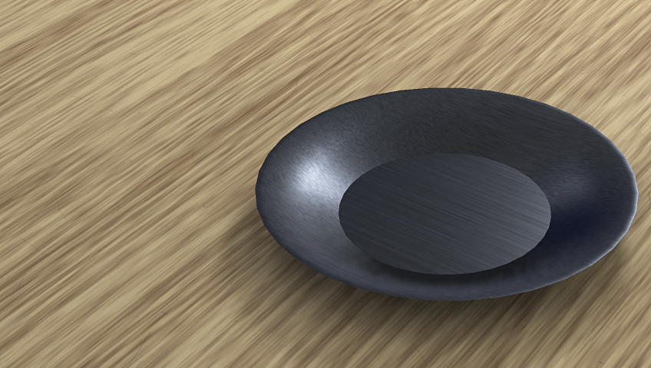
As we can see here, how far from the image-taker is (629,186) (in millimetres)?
605

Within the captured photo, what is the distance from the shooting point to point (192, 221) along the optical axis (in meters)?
0.63

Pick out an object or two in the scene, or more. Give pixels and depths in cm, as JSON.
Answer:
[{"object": "plate", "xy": [446, 194], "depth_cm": 63.3}]

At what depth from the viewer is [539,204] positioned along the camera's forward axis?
2.045 feet

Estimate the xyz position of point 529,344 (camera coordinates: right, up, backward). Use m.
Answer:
(0.083, -0.066, -0.548)

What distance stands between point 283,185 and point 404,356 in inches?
4.61

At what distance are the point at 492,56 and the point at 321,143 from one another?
0.15 metres

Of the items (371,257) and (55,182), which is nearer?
(371,257)

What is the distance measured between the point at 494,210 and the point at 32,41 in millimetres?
318

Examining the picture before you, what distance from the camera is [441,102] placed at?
2.228 ft

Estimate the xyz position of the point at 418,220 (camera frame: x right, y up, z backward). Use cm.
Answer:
(4.3, -1.7, -61.6)

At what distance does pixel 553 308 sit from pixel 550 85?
19.0cm

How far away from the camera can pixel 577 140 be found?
2.115ft

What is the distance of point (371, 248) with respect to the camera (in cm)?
60.0

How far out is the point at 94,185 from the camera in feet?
2.16

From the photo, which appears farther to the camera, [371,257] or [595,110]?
[595,110]

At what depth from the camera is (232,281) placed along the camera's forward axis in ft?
1.94

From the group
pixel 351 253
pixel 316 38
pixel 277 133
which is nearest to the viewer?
pixel 351 253
